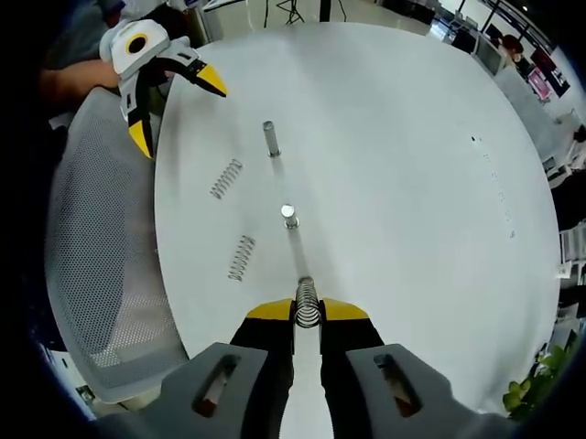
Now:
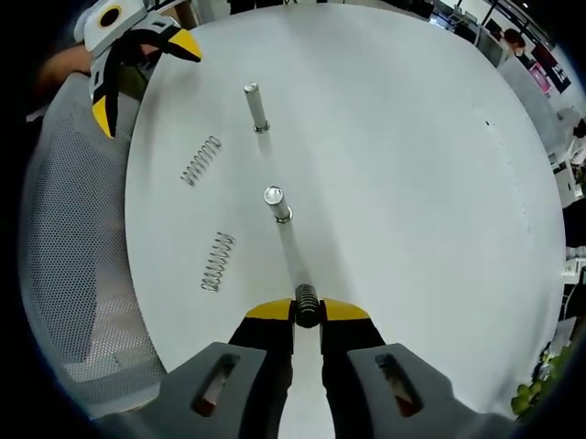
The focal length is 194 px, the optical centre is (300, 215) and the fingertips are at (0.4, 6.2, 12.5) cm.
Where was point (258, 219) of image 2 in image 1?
[273, 224]
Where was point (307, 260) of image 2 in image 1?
[311, 261]
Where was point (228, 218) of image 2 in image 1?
[248, 225]
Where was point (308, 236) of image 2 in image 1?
[310, 239]
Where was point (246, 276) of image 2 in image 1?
[264, 269]
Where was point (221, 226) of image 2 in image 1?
[243, 231]
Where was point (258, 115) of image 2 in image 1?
[273, 144]
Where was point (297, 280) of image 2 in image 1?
[301, 277]
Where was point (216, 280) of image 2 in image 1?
[240, 272]
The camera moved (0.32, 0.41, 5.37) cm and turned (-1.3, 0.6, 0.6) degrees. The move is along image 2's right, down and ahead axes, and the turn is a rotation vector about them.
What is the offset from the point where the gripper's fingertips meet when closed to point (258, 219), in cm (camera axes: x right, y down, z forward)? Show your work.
Same point in image 1: (273, 224)
Lens distortion: small
With the camera's turn undone = (273, 224) rotated by (1.3, -0.6, -0.6) degrees = (271, 220)
Parallax in x = 271 - 258 = 13 px
Pixels from centre = 271 - 300 = -29 px
Depth = (focal length * move right - pixels from centre * move ahead) / parallax = (194 * 0.32 - (-29) * 5.37) / 13 = (62.08 - (-155.73)) / 13 = 217.81 / 13 = 16.8 cm
Right of the camera = (x - centre x) * depth / focal length = (258 - 300) * 16.8 / 194 = -3.6 cm
Down from the camera = (y - centre y) * depth / focal length = (219 - 215) * 16.8 / 194 = 0.3 cm
From the fingertips = (right, down, depth) - fingertips = (-3.6, 0.3, 16.8) - (0.4, 6.2, 12.5) = (-4.0, -5.9, 4.3) cm
Between the fingers? no
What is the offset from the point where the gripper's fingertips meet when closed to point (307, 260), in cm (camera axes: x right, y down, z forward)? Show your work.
Same point in image 1: (311, 261)
Lens distortion: small
With the camera's turn undone = (311, 261) rotated by (1.3, -0.6, -0.6) degrees = (309, 256)
Parallax in y = 256 - 260 = -4 px, too small to triangulate
Depth by eye ~ 15.7 cm
Right of the camera = (x - centre x) * depth / focal length = (307 - 300) * 15.7 / 194 = 0.6 cm
Down from the camera = (y - centre y) * depth / focal length = (260 - 215) * 15.7 / 194 = 3.6 cm
From the fingertips = (right, down, depth) - fingertips = (0.6, 3.6, 15.7) - (0.4, 6.2, 12.5) = (0.2, -2.6, 3.2) cm
Between the fingers? no
